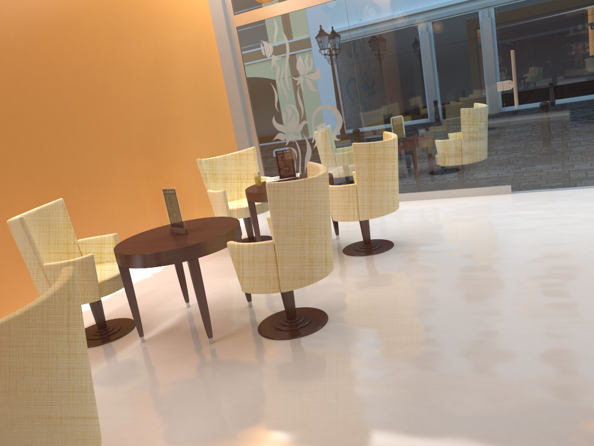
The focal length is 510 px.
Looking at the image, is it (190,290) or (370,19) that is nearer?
(190,290)

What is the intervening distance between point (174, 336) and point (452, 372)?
75.6 inches

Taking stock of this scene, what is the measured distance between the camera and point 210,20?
22.2ft

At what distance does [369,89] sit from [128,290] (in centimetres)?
399

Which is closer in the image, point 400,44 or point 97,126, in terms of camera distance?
point 97,126

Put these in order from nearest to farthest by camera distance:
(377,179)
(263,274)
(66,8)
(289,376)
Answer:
(289,376)
(263,274)
(377,179)
(66,8)

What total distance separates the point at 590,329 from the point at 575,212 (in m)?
2.37

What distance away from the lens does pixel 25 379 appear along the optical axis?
4.78ft

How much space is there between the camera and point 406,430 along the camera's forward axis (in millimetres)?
2184

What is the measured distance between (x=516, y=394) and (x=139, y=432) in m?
1.78

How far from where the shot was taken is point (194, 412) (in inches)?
103

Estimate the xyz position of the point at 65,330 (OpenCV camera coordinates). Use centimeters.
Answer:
(-72, 33, 159)

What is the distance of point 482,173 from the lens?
19.4ft

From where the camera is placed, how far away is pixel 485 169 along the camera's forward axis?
19.3 feet

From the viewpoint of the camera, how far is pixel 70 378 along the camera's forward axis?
161cm

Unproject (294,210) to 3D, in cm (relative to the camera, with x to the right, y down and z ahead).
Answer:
(-1, -7, 291)

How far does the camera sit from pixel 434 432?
84.1 inches

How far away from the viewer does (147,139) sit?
18.5 feet

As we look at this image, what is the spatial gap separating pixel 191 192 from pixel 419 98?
2.93m

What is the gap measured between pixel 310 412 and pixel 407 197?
434 cm

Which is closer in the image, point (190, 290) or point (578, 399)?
point (578, 399)

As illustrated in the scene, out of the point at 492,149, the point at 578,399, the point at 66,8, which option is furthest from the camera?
the point at 492,149

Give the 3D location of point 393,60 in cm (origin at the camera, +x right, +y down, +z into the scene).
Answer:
(112, -189, 601)
